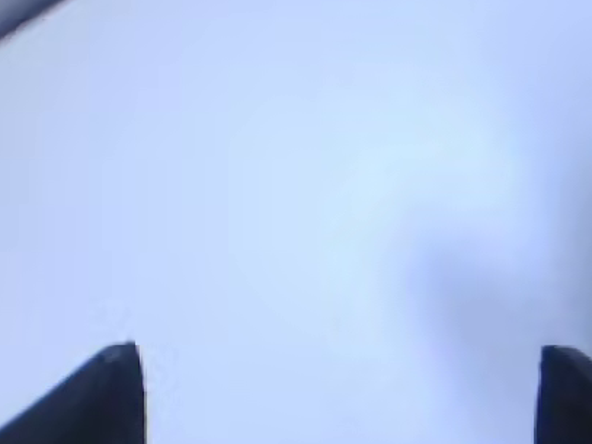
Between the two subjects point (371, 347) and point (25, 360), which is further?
point (25, 360)

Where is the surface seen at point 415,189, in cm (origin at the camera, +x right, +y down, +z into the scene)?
(5.3, -1.4, 31.7)

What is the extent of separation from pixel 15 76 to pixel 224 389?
196 millimetres

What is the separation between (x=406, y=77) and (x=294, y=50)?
56 mm

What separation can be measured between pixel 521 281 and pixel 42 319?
0.790 ft

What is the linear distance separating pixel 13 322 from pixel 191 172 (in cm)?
12.7

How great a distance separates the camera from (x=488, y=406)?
307mm

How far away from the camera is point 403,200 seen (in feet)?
1.046

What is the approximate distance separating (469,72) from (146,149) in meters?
0.161

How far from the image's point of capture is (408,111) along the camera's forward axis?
12.52 inches

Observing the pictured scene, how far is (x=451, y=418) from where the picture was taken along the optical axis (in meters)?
0.312

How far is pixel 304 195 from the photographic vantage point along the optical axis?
1.094 ft

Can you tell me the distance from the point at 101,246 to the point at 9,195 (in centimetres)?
6.0

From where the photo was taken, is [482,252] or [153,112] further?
[153,112]

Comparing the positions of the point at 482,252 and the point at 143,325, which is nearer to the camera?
the point at 482,252

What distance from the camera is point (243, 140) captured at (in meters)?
0.344

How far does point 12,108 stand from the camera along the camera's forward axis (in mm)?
382

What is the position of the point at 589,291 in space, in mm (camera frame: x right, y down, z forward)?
(122, 29, 296)

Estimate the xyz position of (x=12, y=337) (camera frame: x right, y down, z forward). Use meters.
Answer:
(-0.149, 0.060, 0.385)

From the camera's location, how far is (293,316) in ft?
1.097

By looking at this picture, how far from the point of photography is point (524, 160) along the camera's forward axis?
0.996ft
